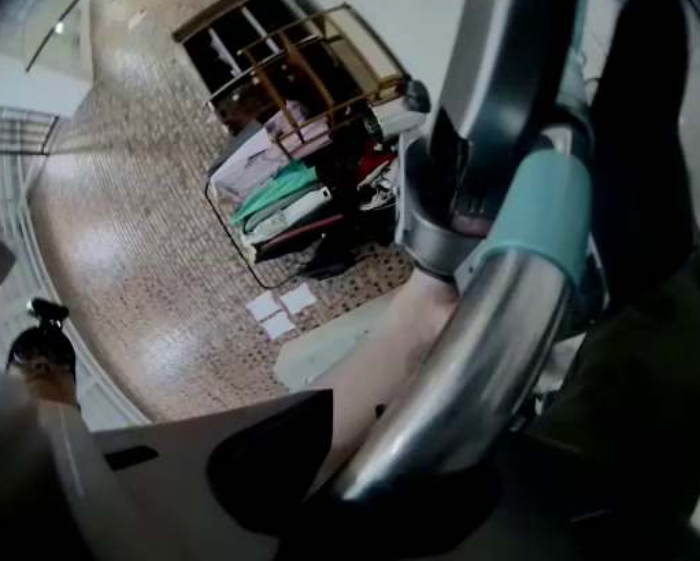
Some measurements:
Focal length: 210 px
### Now determine: the spot at pixel 196,361 or the spot at pixel 222,207, which is farther from the camera? Reply in plain English.
Measured from the camera, the farther of the spot at pixel 196,361 and the spot at pixel 222,207 is the spot at pixel 196,361.

### Please estimate how far the spot at pixel 270,146 lies from the spot at pixel 270,269. [centimeters] Reply in plain English.
Taking depth into account, the spot at pixel 270,146 and the spot at pixel 270,269 are 104cm apart.

### Quick one: the spot at pixel 202,327 or the spot at pixel 270,146, which is farther out from the camera? Reply in plain English.
Between the spot at pixel 202,327 and the spot at pixel 270,146, the one that lies farther from the camera is the spot at pixel 202,327.

### Is the spot at pixel 271,158 nearer than 230cm to the camera or not?
yes

### what depth is the spot at pixel 270,269 at
[centimeters] Reply in plain English.
The spot at pixel 270,269 appears at a camera distance of 186cm.

### Need depth of the spot at pixel 173,398 from the camera. [centimeters] Reply in plain English.
The spot at pixel 173,398 is at a depth of 220cm.

### Any idea how far the spot at pixel 196,361 is from the spot at pixel 173,398, in centimeters? Reply in plain English.
The distance from the spot at pixel 196,361 to the spot at pixel 173,398 is 104cm.

